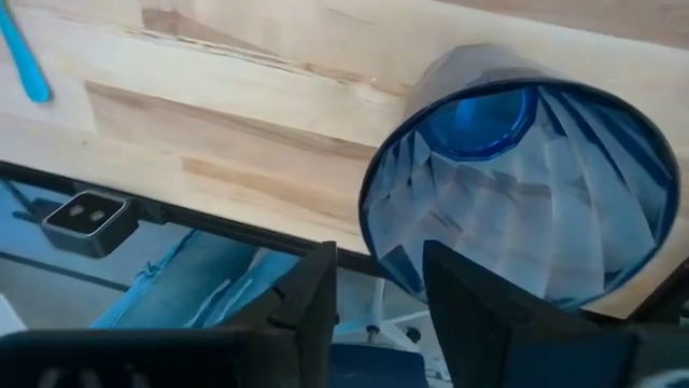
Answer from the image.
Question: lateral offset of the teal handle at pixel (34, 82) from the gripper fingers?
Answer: 9.5 inches to the left

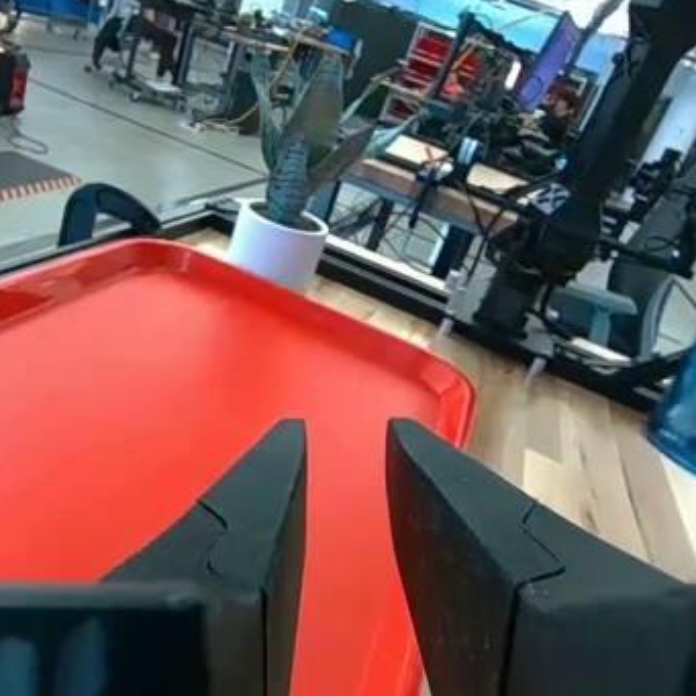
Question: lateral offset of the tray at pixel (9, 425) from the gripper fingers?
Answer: 6.8 inches to the left

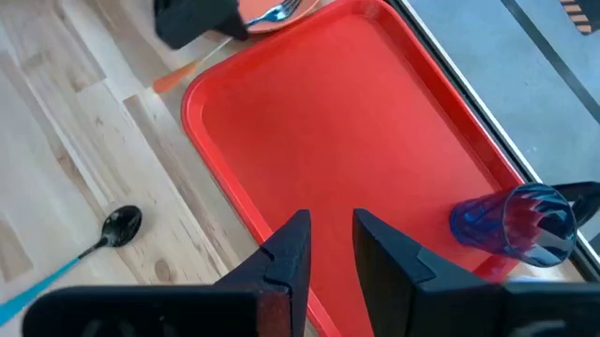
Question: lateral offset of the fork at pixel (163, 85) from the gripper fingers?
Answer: 8.1 inches to the left

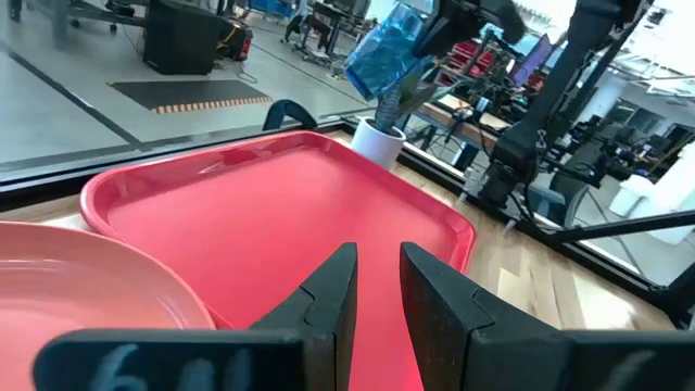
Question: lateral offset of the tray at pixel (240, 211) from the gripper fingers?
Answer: 5.4 inches to the left

